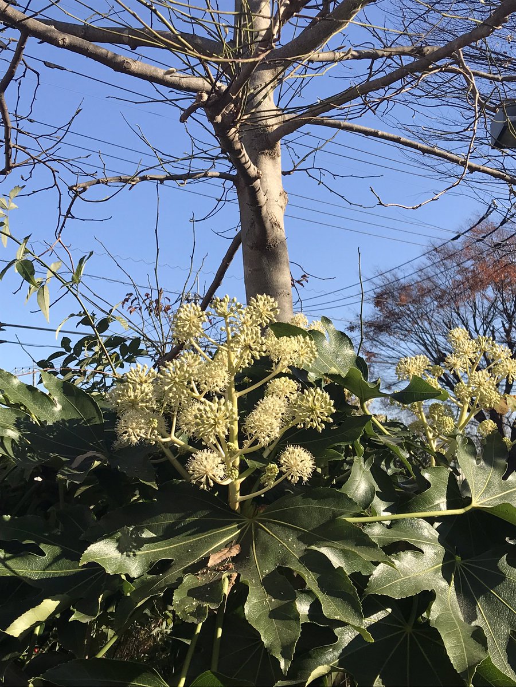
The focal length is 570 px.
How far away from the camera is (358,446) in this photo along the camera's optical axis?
72cm

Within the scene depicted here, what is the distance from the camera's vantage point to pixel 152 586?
1.78 ft

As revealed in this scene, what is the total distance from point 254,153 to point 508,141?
7.21 feet

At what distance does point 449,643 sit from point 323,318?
46 centimetres

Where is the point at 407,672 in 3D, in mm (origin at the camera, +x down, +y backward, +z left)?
(353, -608, -160)

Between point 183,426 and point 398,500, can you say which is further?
point 398,500

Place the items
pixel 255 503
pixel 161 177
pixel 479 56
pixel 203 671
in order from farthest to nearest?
pixel 479 56
pixel 161 177
pixel 255 503
pixel 203 671

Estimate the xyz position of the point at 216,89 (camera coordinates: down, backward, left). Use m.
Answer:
(-0.59, -1.32, 0.10)

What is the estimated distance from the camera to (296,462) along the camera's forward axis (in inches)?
23.6

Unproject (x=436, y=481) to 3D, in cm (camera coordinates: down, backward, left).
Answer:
(18, -72, -23)

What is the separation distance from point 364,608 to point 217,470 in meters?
0.24

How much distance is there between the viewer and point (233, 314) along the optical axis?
2.14 feet

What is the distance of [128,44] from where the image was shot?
1.69m

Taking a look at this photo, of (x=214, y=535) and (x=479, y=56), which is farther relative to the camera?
(x=479, y=56)

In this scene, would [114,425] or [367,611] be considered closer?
[367,611]

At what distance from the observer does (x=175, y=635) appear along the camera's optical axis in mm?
612

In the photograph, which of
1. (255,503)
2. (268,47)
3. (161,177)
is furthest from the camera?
(161,177)

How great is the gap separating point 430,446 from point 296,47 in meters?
1.32

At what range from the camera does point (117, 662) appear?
0.52m

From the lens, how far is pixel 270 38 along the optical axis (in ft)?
4.06

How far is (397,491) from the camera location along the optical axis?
0.76 m

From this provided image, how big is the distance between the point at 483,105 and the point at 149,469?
2.00m

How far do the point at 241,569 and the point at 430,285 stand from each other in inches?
441
